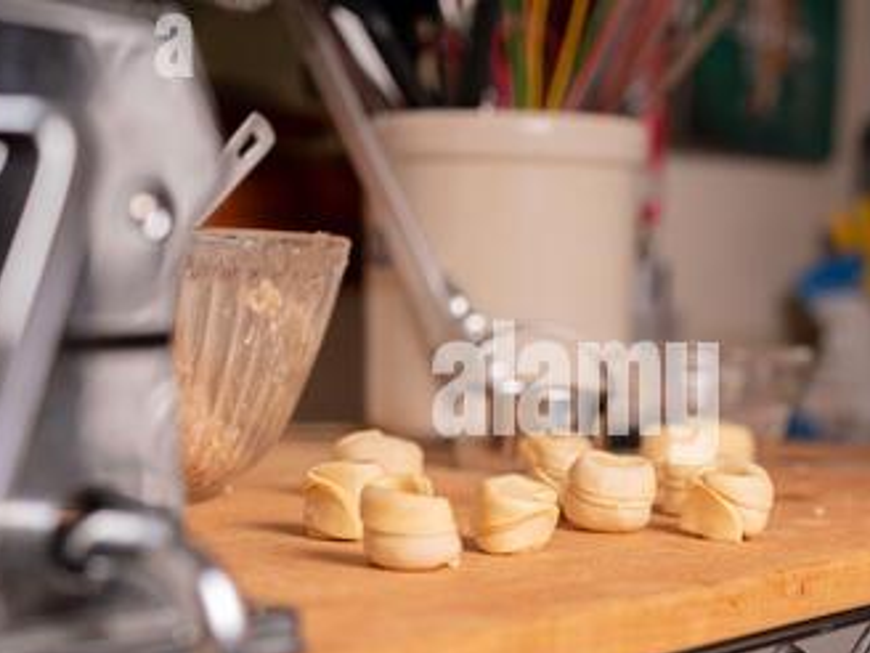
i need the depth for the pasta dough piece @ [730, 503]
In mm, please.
905 mm

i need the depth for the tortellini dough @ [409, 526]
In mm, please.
819 mm

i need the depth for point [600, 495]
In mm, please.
909 mm

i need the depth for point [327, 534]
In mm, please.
882 mm

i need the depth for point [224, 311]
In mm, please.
935 mm

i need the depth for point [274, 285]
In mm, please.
951 mm

